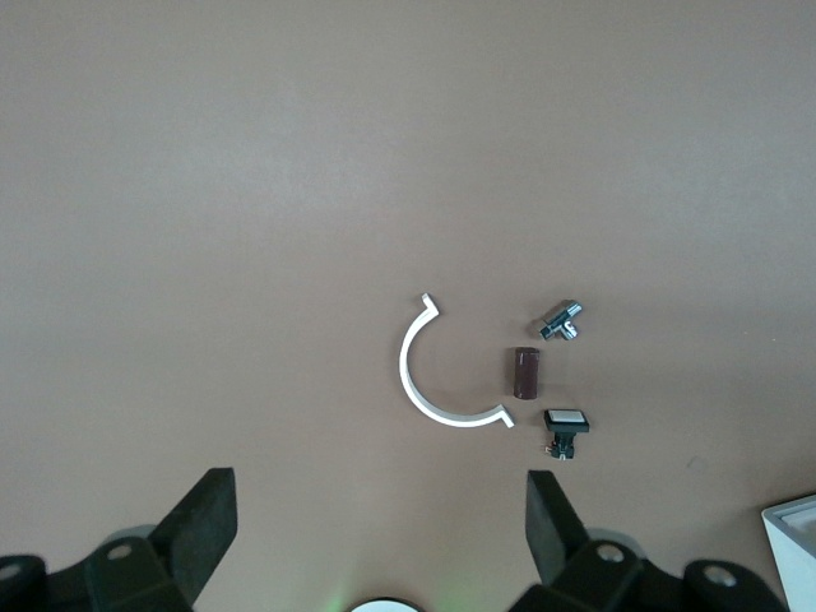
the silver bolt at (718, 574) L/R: right
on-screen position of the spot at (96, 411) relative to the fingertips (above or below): above
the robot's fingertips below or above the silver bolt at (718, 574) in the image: above
